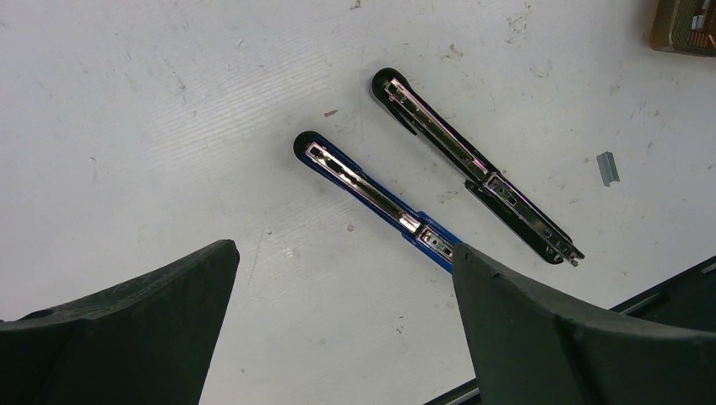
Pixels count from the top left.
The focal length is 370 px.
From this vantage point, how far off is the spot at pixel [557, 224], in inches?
15.6
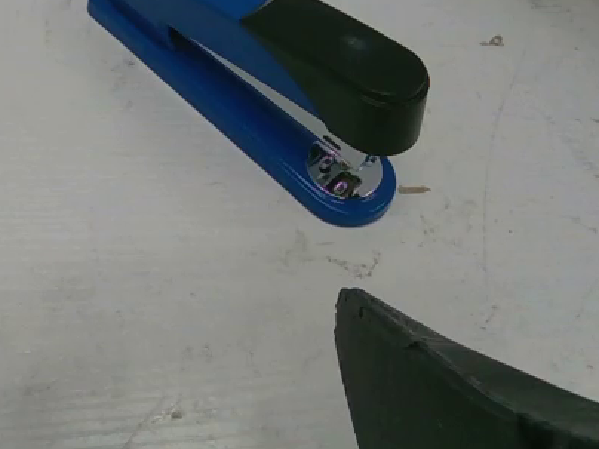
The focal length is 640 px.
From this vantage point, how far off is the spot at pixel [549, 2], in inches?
12.8
